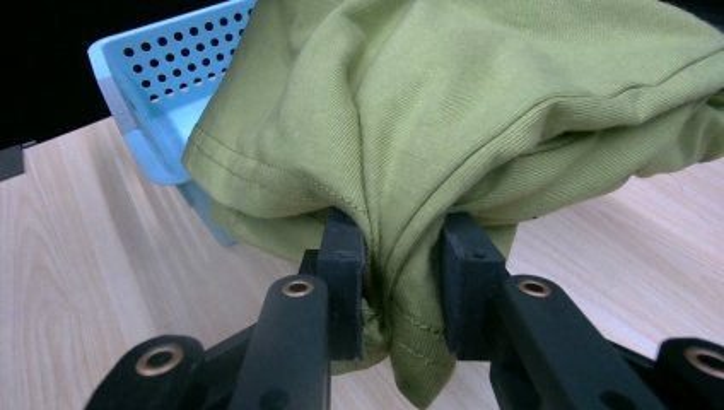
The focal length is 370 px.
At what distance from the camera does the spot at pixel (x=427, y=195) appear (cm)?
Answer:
8.2
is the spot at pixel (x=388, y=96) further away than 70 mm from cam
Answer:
yes
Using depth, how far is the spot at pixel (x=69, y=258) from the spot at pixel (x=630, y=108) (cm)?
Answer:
34.2
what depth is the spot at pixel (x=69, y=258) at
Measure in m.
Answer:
0.273
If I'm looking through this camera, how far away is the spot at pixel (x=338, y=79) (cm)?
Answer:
9.7
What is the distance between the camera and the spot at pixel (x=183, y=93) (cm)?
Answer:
37.7
